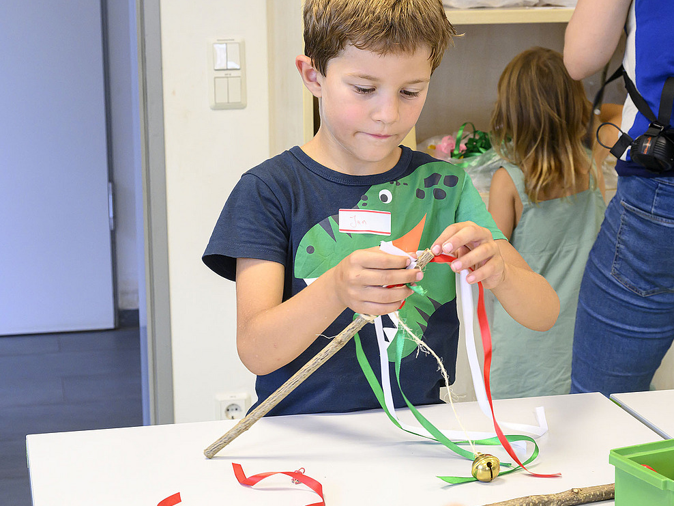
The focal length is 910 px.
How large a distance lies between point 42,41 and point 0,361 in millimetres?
1303

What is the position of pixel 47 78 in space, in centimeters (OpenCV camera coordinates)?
(-120, -72, 372)

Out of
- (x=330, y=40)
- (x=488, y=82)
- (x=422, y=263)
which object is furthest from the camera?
(x=488, y=82)

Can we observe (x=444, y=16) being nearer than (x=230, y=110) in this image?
Yes

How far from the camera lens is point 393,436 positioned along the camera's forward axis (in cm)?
115

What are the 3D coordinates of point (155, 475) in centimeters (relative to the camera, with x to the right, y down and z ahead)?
(-21, 25, 104)

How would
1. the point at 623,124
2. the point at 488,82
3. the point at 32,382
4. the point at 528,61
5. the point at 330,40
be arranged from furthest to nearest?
1. the point at 32,382
2. the point at 488,82
3. the point at 528,61
4. the point at 623,124
5. the point at 330,40

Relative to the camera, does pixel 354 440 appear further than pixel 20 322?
No

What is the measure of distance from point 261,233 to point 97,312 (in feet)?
9.43

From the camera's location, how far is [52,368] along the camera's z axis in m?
3.52

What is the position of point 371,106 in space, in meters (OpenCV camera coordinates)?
(0.05, -0.19, 1.20)

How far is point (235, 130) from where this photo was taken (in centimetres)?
232

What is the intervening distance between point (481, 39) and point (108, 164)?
1.85 meters

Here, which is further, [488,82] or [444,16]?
[488,82]

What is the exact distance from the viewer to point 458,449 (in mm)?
1082

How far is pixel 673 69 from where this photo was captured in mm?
1444

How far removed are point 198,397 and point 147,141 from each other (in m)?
0.70

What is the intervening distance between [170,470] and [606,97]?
215cm

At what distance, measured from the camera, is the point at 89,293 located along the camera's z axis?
395 centimetres

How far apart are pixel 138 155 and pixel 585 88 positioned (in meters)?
1.34

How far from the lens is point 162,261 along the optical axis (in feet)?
7.73

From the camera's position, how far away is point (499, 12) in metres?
2.23

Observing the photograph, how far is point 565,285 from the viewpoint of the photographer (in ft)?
7.35
